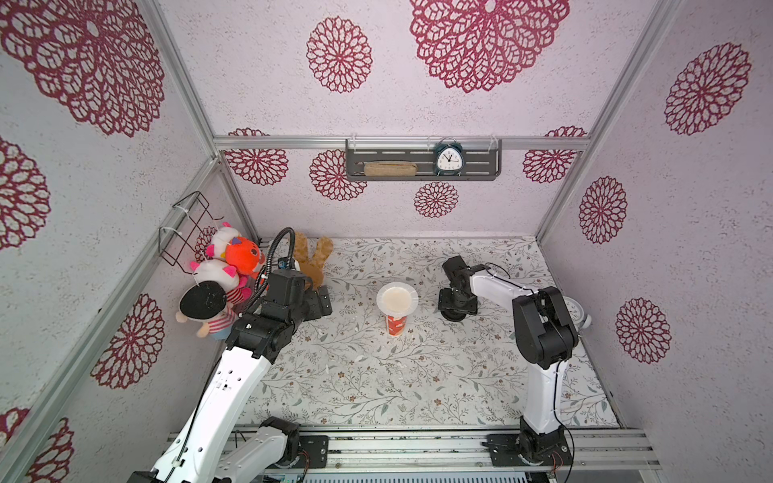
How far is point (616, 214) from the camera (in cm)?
88.2
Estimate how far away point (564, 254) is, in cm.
115.0
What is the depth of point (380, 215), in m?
1.21
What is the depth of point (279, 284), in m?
0.53
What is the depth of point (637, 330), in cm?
80.9
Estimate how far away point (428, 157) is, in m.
0.95
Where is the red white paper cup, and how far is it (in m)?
(396, 326), 0.899 m
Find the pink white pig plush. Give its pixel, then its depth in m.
(234, 284), 0.889 m
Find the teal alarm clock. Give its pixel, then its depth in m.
(449, 159), 0.914 m
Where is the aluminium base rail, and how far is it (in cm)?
(591, 449), 77.2 cm
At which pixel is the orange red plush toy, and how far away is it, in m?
(240, 251), 0.888 m
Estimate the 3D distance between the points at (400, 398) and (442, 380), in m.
0.13
